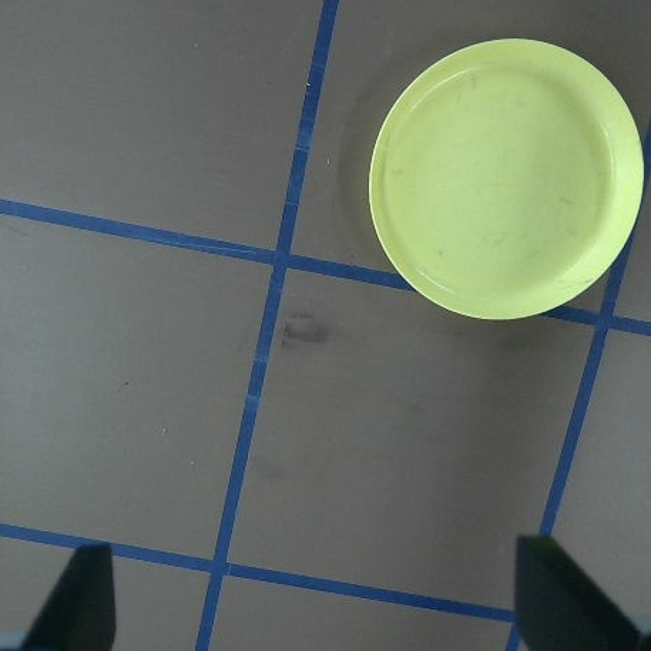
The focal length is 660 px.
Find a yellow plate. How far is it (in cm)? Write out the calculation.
Pixel: (507, 160)
Edges: (407, 278), (606, 79)
Span in pixels = √((606 − 407)² + (278 − 79)²) = 281 px
Real span ≈ 18.2 cm
Depth = focal length × real span ÷ span in pixels = 660 × 18.2 ÷ 281 = 42.7 cm
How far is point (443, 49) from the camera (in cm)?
44.4
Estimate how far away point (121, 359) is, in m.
0.476
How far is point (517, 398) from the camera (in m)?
0.484
